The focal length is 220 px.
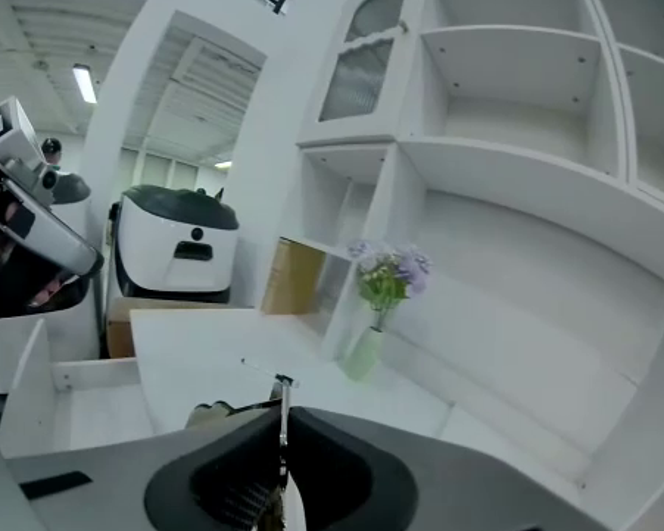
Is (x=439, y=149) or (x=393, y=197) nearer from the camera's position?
(x=439, y=149)

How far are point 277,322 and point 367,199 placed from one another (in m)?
0.505

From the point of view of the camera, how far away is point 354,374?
471mm

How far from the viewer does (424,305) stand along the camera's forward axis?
60.9 cm

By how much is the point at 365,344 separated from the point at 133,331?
495mm

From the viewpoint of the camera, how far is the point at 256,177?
4.196 feet

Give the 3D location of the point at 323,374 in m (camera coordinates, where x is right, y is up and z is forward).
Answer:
(-0.013, -0.238, 0.451)

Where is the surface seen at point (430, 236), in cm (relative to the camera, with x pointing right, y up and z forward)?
(28.0, 8.7, 62.9)

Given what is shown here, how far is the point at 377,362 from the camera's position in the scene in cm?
60.5

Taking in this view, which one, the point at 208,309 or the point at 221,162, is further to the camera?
the point at 221,162

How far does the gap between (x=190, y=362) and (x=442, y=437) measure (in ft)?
1.699

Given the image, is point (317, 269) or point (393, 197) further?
point (317, 269)

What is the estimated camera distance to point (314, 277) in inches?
28.65

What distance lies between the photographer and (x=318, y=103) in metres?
0.587

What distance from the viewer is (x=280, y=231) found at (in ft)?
2.102

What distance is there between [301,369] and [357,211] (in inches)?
22.06

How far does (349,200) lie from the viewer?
0.806 metres

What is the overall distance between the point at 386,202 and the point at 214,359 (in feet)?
1.561

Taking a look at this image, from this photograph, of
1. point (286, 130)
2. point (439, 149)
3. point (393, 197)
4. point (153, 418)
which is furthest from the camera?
point (286, 130)

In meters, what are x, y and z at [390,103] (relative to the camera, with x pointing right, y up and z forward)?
(0.138, 0.352, 0.444)

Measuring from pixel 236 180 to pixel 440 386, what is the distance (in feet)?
5.356

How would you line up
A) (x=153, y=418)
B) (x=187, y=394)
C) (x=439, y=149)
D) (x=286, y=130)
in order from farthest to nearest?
(x=286, y=130), (x=439, y=149), (x=187, y=394), (x=153, y=418)

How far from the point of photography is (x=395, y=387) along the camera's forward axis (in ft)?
1.640
